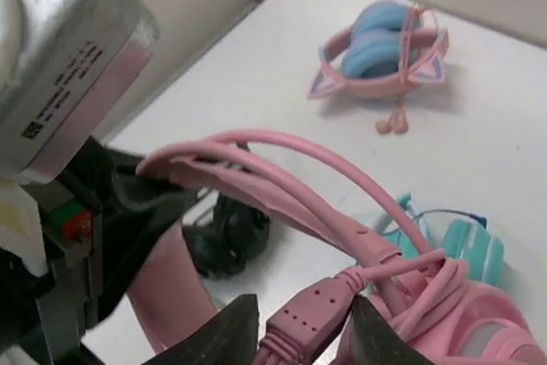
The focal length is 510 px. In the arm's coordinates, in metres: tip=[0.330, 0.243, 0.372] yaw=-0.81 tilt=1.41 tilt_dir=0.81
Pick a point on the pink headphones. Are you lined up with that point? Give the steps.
Pink headphones: at (461, 323)
Spot straight below the gripper: (300, 307)
Gap right in the image ≈ 0.045 m
Gap up in the image ≈ -0.002 m
Image right, in the arm's axes = (cos(yaw), sin(yaw)) = (cos(-0.81), sin(-0.81)) = (0.689, -0.724)
Image up, in the arm's axes = (-sin(yaw), cos(yaw)) = (0.724, 0.689)
Move = gap right * image right + gap up * image up = 0.045 * (0.689, -0.724) + (-0.002) * (0.724, 0.689) = (0.030, -0.034) m
Goal = tip + move = (0.330, 0.243) + (0.030, -0.034) = (0.360, 0.209) m
Distance to move = sqrt(0.030^2 + (-0.034)^2) = 0.045 m
Lined up (within 0.02 m)? 0.045 >= 0.02, so no
